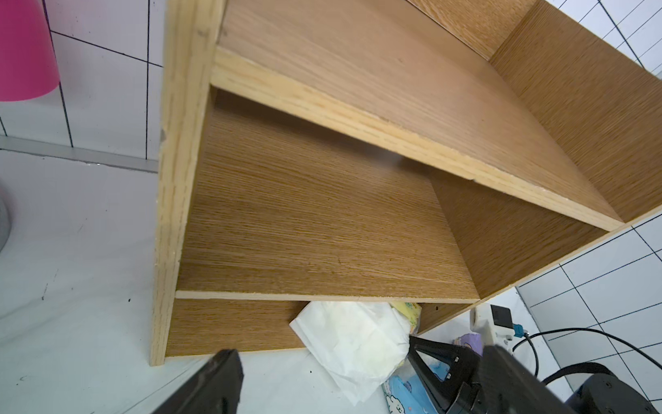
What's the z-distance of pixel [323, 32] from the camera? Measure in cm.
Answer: 12.7 cm
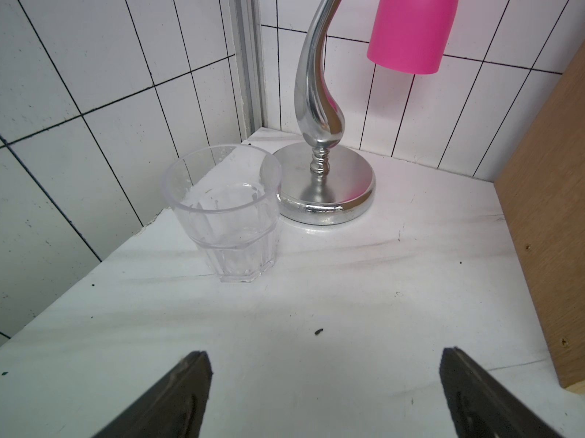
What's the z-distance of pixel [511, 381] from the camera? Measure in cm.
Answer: 16.9 cm
